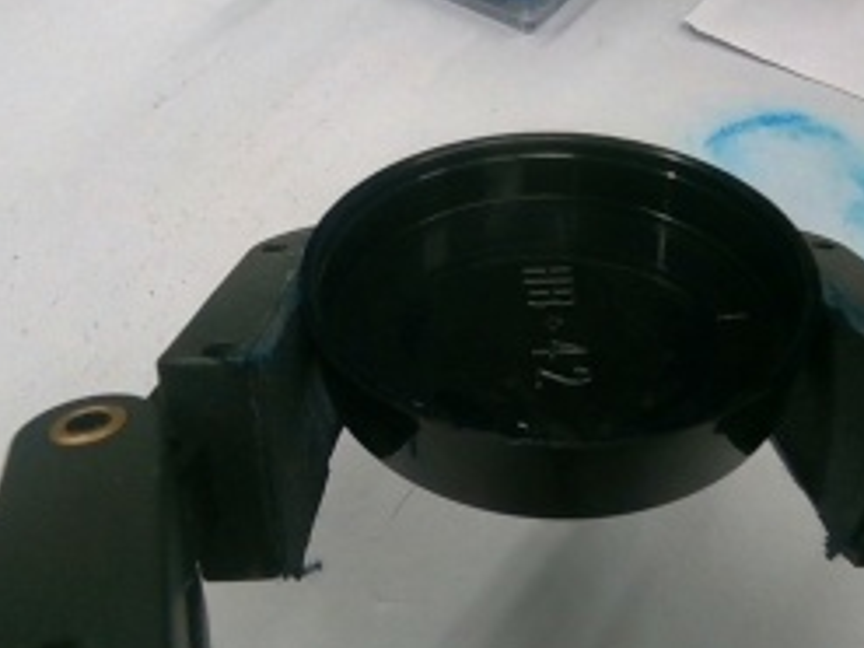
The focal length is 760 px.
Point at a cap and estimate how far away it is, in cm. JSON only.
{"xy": [557, 324], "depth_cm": 10.2}
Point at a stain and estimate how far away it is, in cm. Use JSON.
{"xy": [816, 176], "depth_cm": 16.9}
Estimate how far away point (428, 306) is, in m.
0.10
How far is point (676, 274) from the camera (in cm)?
10.7
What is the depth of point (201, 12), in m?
0.23
